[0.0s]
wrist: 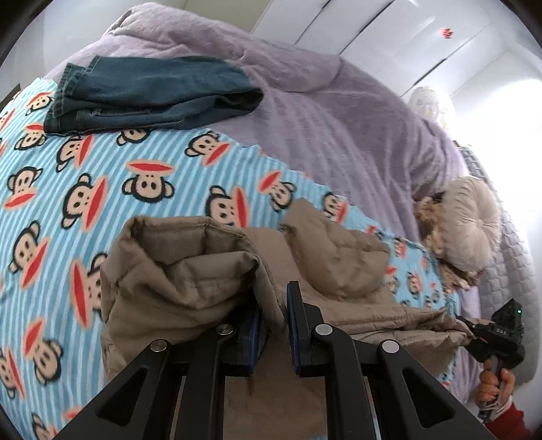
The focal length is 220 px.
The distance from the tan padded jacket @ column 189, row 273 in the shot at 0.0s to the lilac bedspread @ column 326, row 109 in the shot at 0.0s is 29.4 in.
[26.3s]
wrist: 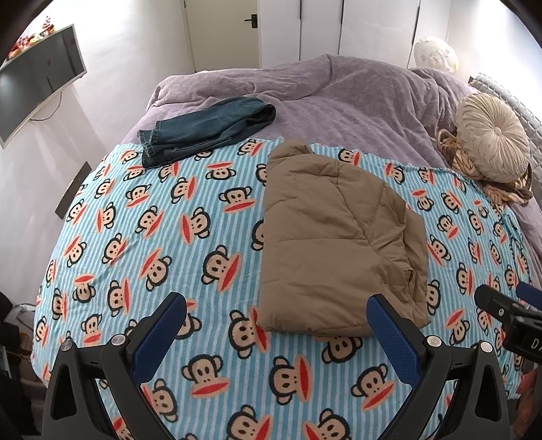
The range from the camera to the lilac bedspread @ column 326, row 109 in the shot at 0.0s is 26.3 in.
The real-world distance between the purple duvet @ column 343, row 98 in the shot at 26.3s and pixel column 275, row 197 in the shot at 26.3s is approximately 28.6 in.
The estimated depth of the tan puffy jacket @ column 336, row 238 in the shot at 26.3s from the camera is 11.6 in.
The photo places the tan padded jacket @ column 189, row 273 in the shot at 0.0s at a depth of 3.5 in.
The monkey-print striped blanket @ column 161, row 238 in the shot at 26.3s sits 16.1 in from the camera.
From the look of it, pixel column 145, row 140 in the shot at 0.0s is 11.3 in from the camera.
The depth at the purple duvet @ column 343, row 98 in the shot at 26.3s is 31.2 in.
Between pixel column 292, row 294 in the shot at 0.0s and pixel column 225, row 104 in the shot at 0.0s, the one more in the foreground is pixel column 292, row 294 in the shot at 0.0s.
